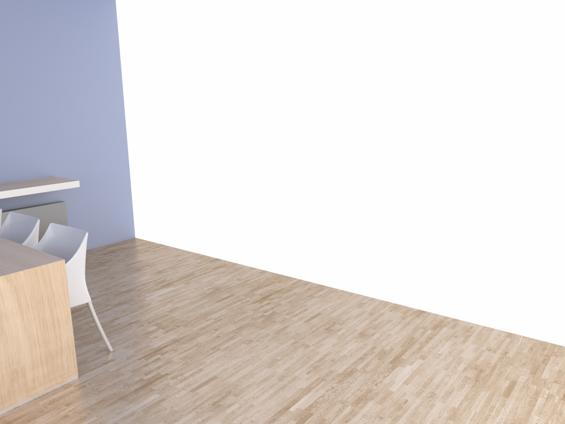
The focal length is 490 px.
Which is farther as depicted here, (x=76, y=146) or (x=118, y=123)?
(x=118, y=123)

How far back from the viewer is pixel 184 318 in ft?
11.8

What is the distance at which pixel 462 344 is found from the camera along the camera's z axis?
315 cm

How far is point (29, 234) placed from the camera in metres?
3.26

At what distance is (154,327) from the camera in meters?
3.46

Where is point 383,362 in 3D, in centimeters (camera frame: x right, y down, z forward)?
(61, 91, 294)

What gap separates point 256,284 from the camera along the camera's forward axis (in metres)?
4.25

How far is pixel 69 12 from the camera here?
4.88 metres

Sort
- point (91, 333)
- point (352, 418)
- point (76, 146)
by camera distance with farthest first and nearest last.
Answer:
point (76, 146) > point (91, 333) > point (352, 418)

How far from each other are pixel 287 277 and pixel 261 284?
277 mm

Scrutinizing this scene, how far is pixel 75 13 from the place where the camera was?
4929mm

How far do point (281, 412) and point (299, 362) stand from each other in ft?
1.65

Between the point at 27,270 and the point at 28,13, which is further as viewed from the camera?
the point at 28,13

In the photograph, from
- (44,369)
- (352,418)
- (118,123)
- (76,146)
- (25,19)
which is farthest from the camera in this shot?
(118,123)

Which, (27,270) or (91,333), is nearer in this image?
(27,270)

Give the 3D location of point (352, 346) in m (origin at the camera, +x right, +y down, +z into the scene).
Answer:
(0.45, 0.87, 3.14)

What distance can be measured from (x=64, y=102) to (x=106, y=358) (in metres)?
2.98

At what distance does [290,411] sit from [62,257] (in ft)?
5.82

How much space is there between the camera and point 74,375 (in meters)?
2.81

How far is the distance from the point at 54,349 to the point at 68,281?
0.39 metres

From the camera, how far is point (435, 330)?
3.34 meters

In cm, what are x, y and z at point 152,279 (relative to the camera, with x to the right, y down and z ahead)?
(-117, 61, 441)

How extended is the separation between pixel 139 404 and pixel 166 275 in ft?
6.64
